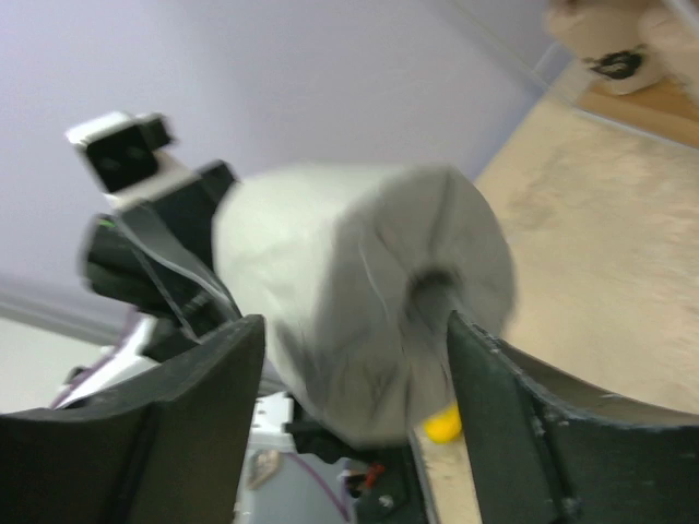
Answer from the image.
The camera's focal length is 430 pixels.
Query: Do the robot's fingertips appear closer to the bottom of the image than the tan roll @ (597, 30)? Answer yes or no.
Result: yes
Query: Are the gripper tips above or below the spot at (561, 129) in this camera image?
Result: below
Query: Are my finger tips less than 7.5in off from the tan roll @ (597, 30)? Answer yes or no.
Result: no
